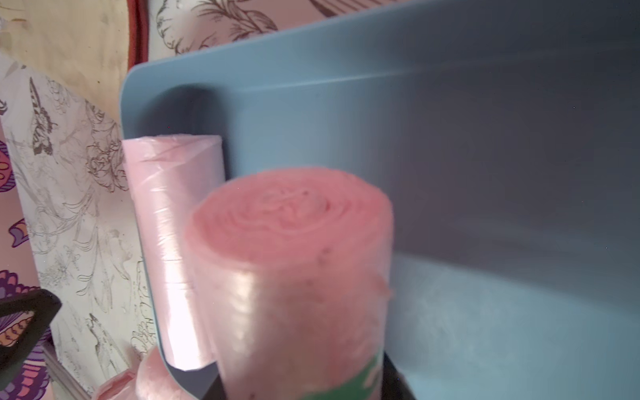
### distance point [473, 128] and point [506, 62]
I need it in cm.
~2.2cm

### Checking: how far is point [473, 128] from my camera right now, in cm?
~10.6cm

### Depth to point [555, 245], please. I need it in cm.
~10.1cm

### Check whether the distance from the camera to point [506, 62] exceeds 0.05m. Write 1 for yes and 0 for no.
1

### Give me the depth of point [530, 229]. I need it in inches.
~4.1in

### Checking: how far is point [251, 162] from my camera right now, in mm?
~159mm

